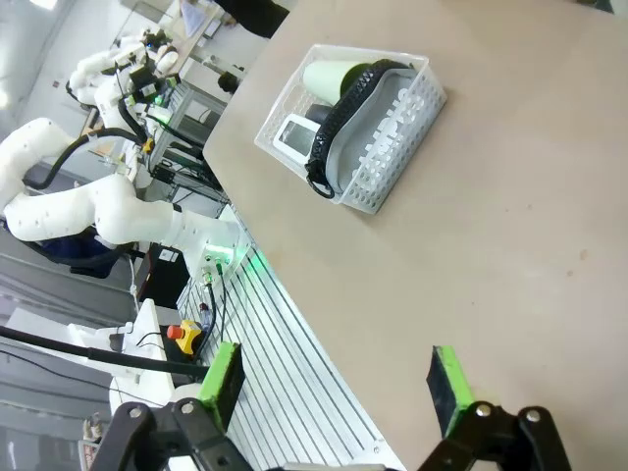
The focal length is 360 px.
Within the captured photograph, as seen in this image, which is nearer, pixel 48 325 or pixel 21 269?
pixel 48 325

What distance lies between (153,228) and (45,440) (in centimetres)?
233.3

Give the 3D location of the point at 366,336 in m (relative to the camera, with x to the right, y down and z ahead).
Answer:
(0.064, 0.117, 0.430)

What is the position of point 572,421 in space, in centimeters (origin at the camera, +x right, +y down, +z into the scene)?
(23.0, 16.0, 22.9)

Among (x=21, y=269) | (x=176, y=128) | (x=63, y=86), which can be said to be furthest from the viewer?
(x=63, y=86)

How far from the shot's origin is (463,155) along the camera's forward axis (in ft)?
1.304

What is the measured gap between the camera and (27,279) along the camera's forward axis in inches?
106.41

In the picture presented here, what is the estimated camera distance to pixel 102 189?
29.36 inches

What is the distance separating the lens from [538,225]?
31.1 cm

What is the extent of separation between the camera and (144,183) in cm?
235.7

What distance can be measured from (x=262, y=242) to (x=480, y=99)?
0.444 meters

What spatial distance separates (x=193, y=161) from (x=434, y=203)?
2.626 m

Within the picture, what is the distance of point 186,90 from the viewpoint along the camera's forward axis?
217.2cm

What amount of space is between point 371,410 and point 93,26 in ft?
19.147

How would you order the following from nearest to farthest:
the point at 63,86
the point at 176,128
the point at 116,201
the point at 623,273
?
the point at 623,273
the point at 116,201
the point at 176,128
the point at 63,86

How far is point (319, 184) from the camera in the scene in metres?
0.467

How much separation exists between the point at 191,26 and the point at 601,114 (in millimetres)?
2317

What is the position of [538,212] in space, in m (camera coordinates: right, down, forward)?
(0.228, -0.030, 0.314)

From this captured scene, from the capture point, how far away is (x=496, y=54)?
39.1 cm

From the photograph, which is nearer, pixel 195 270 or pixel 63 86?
pixel 195 270

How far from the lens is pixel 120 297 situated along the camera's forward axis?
138.42 inches

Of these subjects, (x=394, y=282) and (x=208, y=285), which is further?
(x=208, y=285)

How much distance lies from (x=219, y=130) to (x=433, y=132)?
73.5cm
